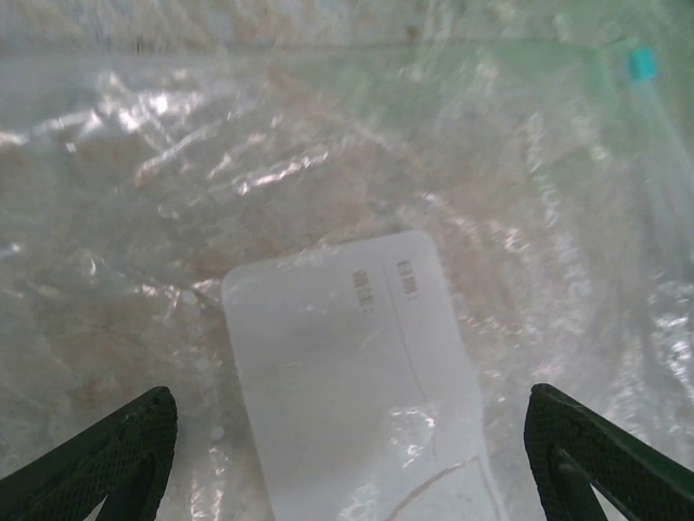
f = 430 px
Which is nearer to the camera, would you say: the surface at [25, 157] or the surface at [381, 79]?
the surface at [25, 157]
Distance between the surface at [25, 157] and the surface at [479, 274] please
14.2 centimetres
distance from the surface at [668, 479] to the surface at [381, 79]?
13.1 centimetres
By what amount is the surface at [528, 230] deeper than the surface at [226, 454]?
5.0 centimetres
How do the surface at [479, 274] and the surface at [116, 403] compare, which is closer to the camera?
the surface at [116, 403]
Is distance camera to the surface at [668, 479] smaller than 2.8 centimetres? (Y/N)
N
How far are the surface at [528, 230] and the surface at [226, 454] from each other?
13.5 centimetres
